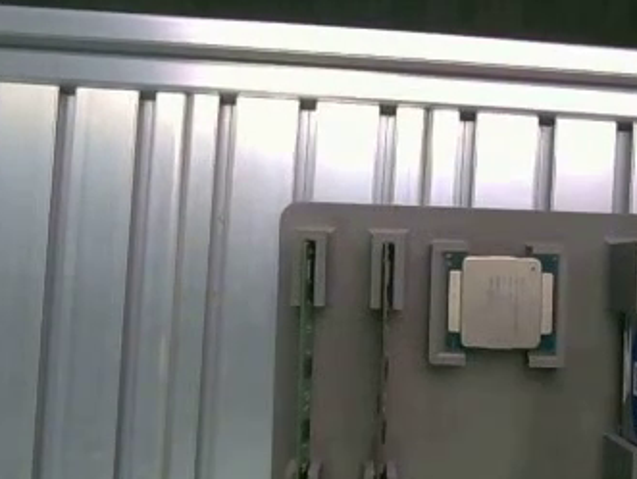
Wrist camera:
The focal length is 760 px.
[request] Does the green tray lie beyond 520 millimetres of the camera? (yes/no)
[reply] This photo doesn't show any green tray.
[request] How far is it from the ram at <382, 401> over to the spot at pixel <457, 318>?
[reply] approximately 53 millimetres
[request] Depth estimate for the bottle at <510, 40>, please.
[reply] This image doesn't seem to have a bottle in it.
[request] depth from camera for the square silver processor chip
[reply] approximately 349 millimetres
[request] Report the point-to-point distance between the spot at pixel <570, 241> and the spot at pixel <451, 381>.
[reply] approximately 90 millimetres
